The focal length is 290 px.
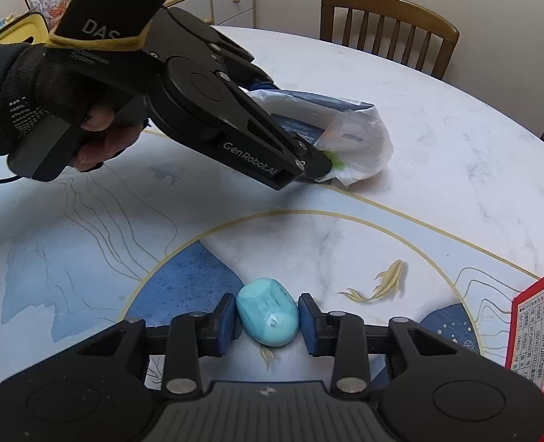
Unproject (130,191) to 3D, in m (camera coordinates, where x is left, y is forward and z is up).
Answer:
(0.116, 0.219, 0.025)

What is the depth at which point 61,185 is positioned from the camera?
22.5 centimetres

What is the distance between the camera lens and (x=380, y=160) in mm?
195

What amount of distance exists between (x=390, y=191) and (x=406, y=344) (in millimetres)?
172

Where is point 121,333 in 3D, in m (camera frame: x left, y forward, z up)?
(0.048, 0.078, -0.035)

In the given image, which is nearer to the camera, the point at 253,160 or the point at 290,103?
the point at 253,160

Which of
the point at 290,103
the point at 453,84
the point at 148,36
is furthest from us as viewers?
the point at 453,84

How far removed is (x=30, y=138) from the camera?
4.66 inches

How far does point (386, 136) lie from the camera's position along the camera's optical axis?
0.18 m

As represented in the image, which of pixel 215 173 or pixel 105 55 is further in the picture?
pixel 215 173

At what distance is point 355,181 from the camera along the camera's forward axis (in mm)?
207

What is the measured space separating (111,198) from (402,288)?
23.2 cm

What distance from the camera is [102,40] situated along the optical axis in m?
0.08

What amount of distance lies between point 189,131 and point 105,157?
93 mm

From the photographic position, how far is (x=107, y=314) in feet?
0.53

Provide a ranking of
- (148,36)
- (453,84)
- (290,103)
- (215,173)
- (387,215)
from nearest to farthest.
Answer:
(148,36)
(290,103)
(387,215)
(215,173)
(453,84)

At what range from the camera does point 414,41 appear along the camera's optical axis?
74.8 cm

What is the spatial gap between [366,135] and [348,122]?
0.02 meters

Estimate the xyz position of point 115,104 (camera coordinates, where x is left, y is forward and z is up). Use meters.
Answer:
(0.077, 0.120, 0.058)

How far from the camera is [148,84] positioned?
0.10 meters

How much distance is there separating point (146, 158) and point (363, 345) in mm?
235

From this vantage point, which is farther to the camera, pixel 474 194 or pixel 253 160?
pixel 474 194

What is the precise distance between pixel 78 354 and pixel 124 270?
12.8 centimetres
